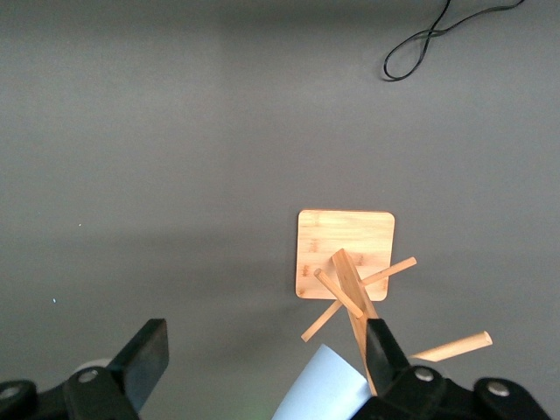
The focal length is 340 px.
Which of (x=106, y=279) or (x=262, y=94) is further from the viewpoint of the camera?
(x=106, y=279)

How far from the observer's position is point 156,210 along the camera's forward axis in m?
0.578

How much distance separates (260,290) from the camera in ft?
1.986

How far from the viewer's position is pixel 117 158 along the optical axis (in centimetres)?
56.1

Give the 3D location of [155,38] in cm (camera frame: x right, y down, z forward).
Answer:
(-19.6, -26.8, 51.9)

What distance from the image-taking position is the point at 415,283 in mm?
594

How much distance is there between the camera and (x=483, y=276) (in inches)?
23.19

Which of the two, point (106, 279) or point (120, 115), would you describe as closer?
point (120, 115)

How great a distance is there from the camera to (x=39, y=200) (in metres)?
0.580

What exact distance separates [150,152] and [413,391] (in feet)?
1.794

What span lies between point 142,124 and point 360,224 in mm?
393

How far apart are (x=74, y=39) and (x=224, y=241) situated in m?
0.394

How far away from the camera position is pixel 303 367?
0.636 meters

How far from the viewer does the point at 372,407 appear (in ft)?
0.276

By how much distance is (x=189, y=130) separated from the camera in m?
0.548

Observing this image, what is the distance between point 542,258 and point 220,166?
0.573m

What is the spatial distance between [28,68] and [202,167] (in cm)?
31.4

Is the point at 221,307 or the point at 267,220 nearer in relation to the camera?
the point at 267,220

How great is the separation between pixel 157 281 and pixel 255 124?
326 mm

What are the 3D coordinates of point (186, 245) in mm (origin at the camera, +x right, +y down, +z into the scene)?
(-167, 60, 590)

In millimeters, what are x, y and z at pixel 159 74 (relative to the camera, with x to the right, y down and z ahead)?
(-193, -215, 530)
